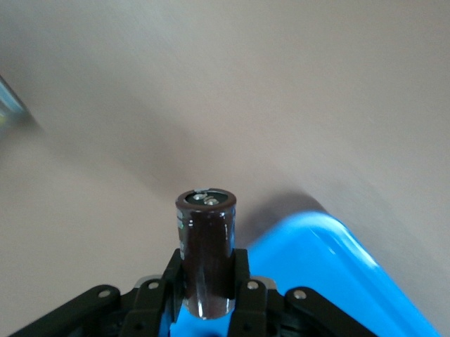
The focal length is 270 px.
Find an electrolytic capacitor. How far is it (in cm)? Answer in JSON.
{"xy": [207, 210], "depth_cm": 12.0}
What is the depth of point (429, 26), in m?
0.217
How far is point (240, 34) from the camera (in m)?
0.222
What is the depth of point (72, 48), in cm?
22.8
